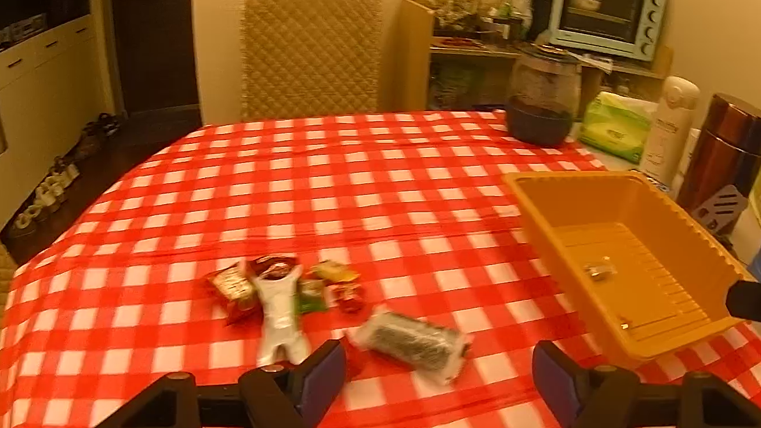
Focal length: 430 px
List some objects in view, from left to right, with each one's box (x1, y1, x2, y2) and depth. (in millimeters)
red candy: [333, 282, 366, 313]; 375 mm
white plastic wrapper: [353, 306, 470, 385]; 333 mm
orange plastic tray: [506, 171, 751, 368]; 459 mm
glass jar: [506, 45, 581, 147]; 686 mm
green tissue pack: [578, 91, 657, 164]; 732 mm
white bottle: [639, 77, 700, 186]; 626 mm

